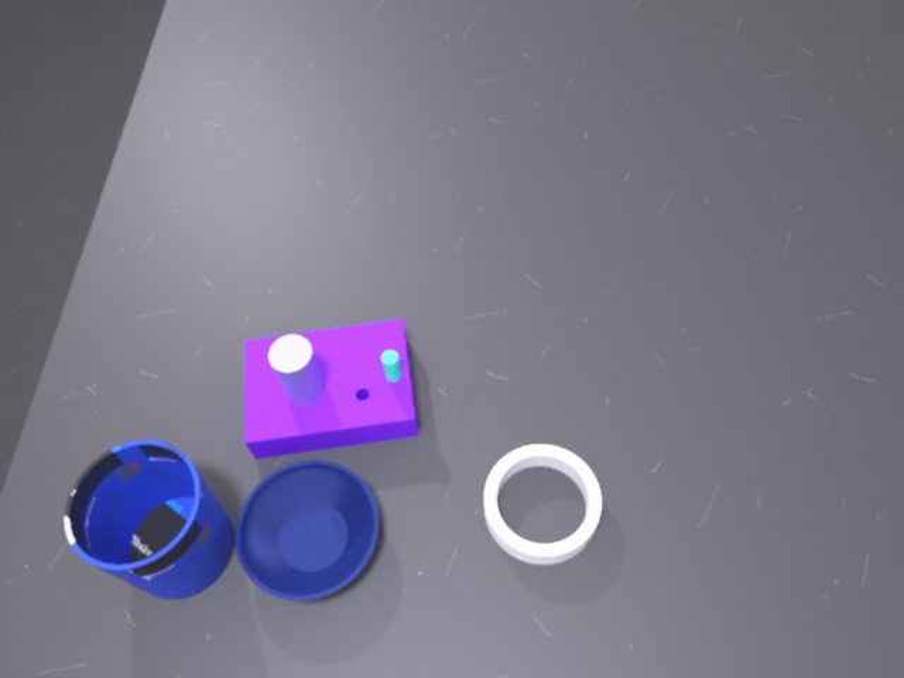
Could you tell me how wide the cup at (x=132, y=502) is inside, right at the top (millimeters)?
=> 90 mm
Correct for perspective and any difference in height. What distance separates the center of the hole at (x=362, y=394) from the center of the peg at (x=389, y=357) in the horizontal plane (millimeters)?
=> 32 mm
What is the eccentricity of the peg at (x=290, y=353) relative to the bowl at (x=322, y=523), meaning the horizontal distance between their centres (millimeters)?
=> 124 mm
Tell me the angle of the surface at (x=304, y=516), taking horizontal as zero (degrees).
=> 0 deg
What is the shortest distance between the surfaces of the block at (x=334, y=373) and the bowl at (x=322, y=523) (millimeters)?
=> 21 mm
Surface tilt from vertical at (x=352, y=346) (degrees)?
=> 90 deg
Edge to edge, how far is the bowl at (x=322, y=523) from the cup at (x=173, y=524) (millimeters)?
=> 7 mm
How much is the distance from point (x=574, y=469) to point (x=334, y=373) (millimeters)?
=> 225 mm
